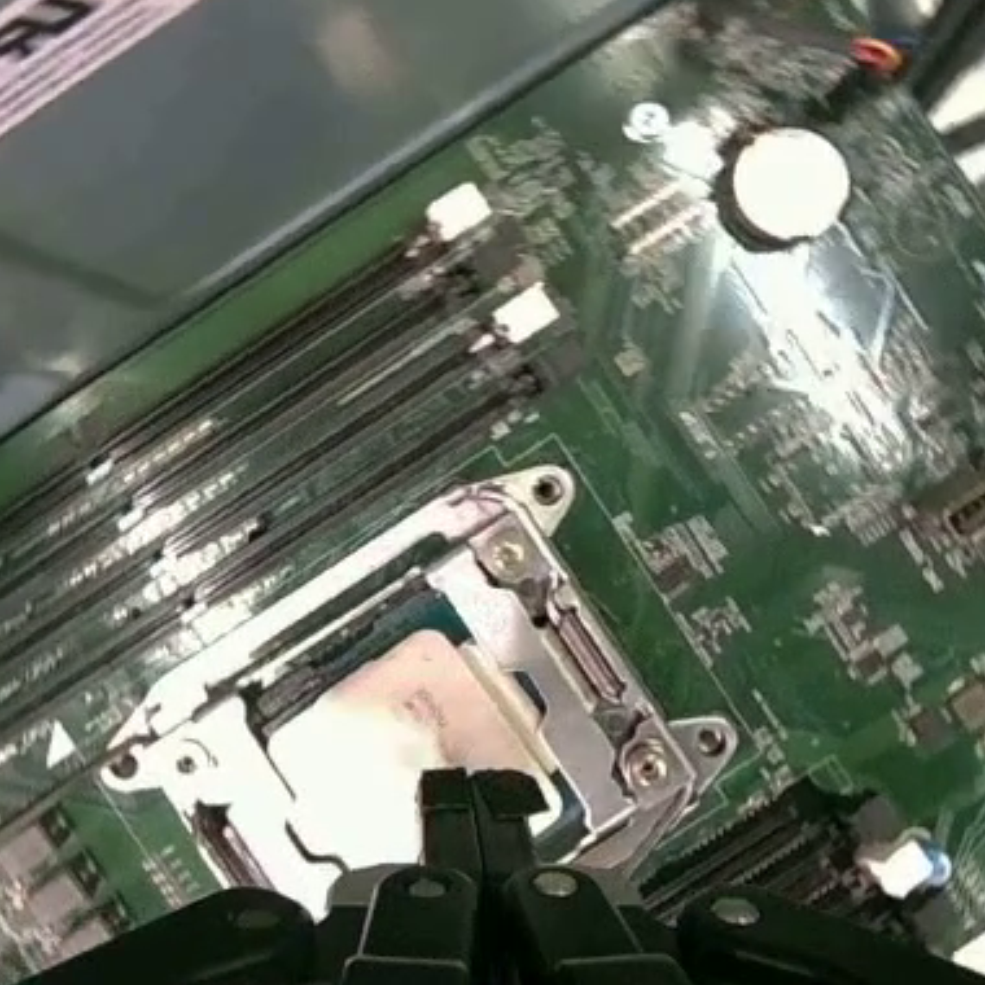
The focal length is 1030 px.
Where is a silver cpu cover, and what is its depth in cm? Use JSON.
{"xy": [447, 646], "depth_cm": 18.3}
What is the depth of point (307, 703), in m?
0.185
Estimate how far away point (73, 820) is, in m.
0.192
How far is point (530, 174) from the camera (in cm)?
18.8
